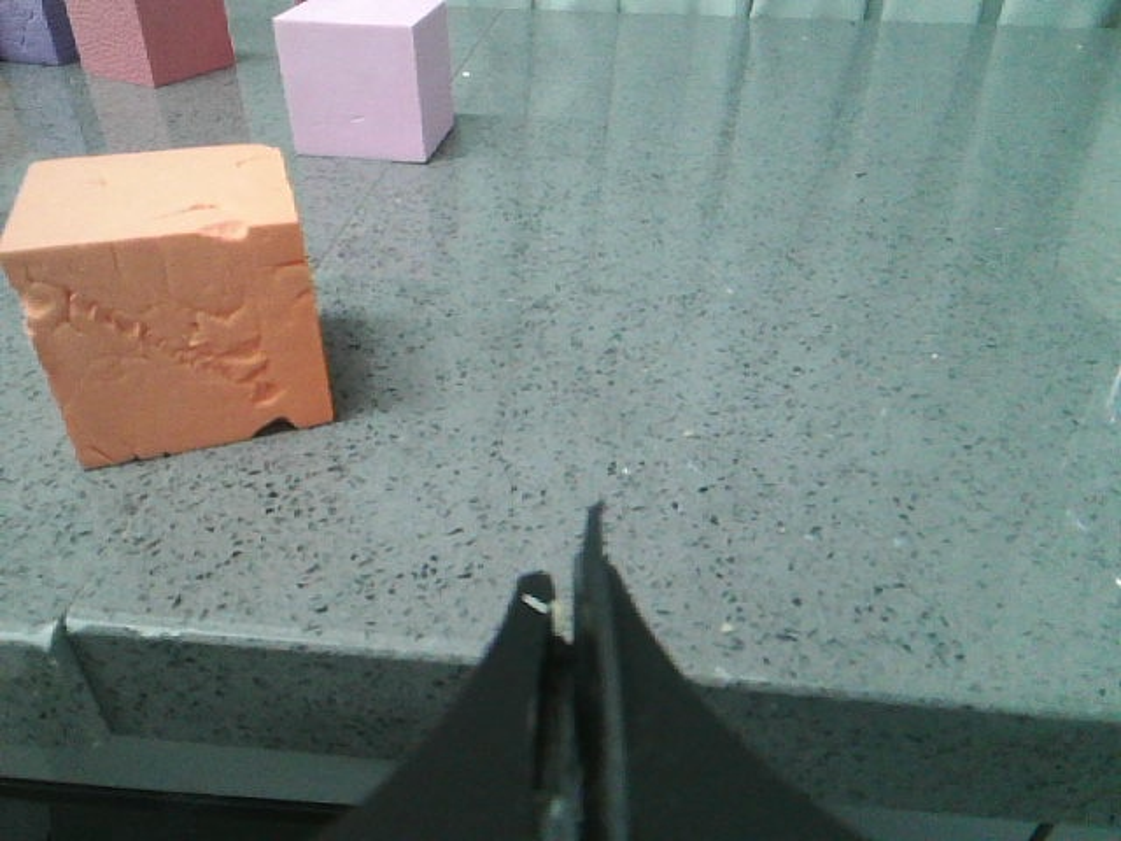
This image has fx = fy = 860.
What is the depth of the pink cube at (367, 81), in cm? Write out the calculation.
Real span ≈ 7.9 cm
Edge pixels: (282, 81), (451, 81)
Span in pixels = 451 − 282 = 169 px
Depth = focal length × real span ÷ span in pixels = 860 × 7.9 ÷ 169 = 40.2 cm
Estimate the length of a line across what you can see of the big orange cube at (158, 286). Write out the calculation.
Real span ≈ 8.2 cm
Edge pixels: (134, 153), (189, 449)
Span in pixels = √((189 − 134)² + (449 − 153)²) = 301 px
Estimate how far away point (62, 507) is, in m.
0.21
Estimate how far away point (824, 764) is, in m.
0.18
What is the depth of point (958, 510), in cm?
21.3
